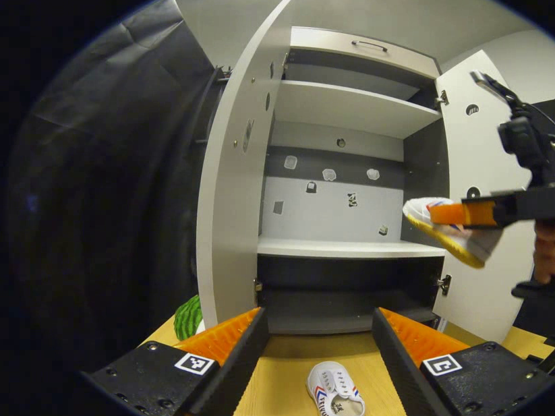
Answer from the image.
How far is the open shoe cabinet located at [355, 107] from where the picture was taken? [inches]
Around 20.6 in.
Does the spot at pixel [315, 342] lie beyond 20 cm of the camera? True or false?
True.
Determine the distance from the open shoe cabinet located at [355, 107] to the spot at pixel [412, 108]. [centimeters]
Around 16.4 cm.
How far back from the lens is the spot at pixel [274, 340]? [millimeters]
Around 463 mm.
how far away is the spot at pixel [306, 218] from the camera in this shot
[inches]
Around 26.4 in.
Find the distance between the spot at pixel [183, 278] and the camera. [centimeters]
Around 94.0 cm.
